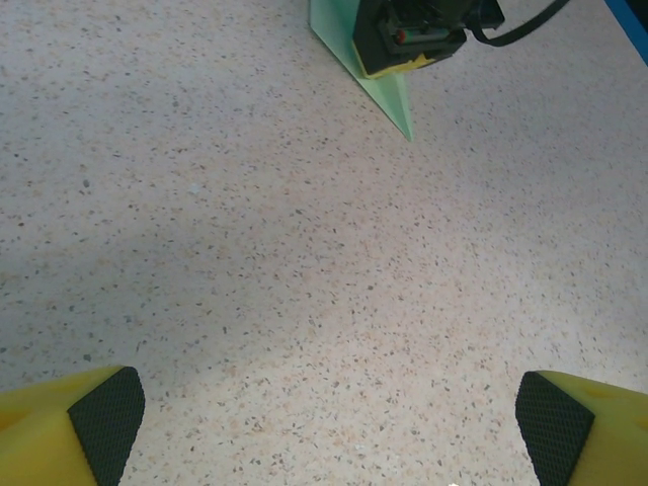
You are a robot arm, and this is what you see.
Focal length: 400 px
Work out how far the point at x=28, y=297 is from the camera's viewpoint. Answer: It's roughly 8.3 inches from the lens.
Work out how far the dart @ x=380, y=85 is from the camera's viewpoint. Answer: It's roughly 14.1 inches from the lens.
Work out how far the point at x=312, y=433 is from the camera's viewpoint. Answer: It's roughly 9.2 inches from the lens.
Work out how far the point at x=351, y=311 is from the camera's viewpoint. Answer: It's roughly 10.6 inches from the lens.
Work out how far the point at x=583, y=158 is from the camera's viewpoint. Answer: It's roughly 16.7 inches from the lens.
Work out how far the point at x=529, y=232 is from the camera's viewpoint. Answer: It's roughly 13.9 inches from the lens.
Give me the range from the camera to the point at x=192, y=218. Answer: I'd estimate 10.1 inches.
